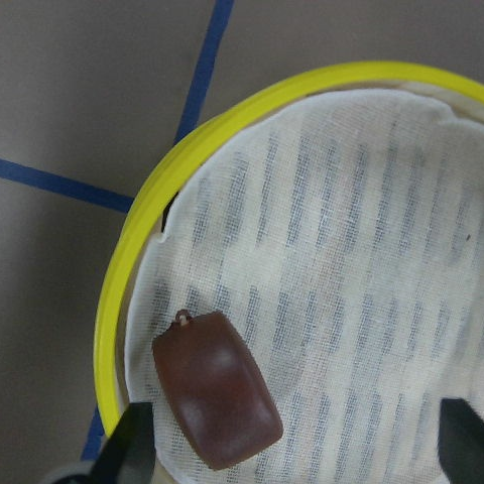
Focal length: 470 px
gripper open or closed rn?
Open
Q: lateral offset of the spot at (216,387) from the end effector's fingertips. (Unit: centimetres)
Looks like 2.8cm left.
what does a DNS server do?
It translates domain names into IP addresses.
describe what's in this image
A dark reddish-brown block-like object with a small nub on one end sits on pale striped cloth inside a round yellow-rimmed container, on a grey surface with blue lines.
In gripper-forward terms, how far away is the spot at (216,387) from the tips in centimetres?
I'd say 2.0cm.
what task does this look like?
Probably picking or placing the brown object
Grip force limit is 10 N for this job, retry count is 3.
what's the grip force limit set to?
The grip force limit is 10 N.
